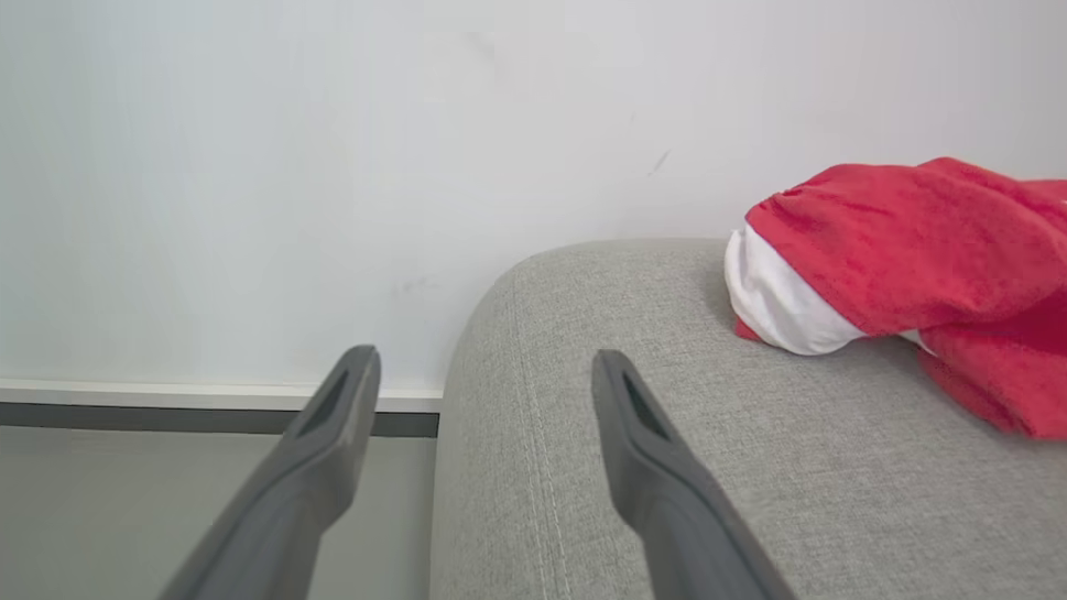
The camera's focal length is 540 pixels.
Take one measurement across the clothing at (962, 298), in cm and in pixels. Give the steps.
True span ≈ 9.0 cm
Edges: (942, 387), (991, 171)
Span in pixels = √((991 − 942)² + (387 − 171)²) = 221 px
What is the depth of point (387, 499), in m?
0.582
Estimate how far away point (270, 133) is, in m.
0.449
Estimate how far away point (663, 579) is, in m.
0.072
